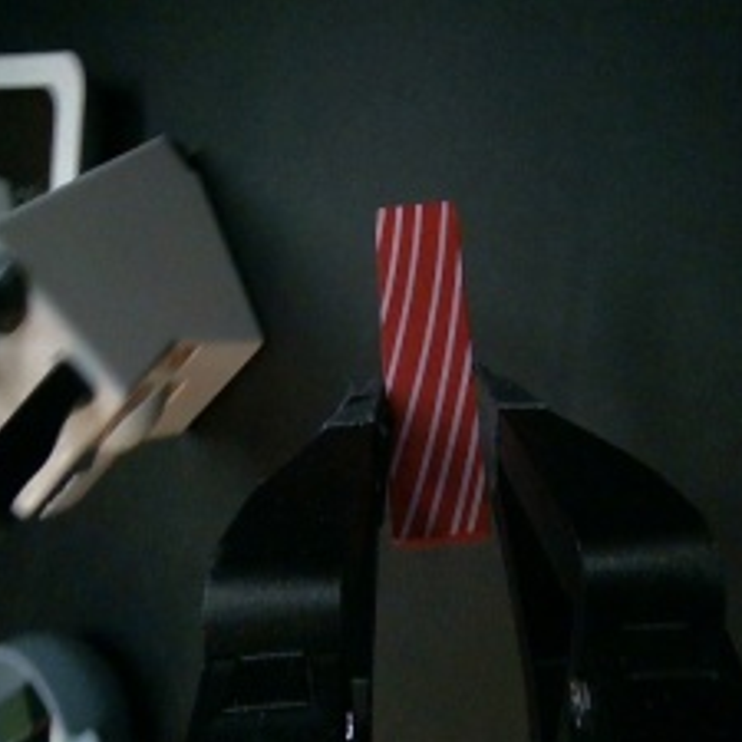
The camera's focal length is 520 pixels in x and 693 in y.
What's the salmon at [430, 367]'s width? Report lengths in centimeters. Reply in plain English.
A gripper closing on the salmon at [430, 367] needs an opening of about 2.3 centimeters.

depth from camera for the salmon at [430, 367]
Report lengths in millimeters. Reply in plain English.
The z-distance from the camera to the salmon at [430, 367] is 132 millimeters.

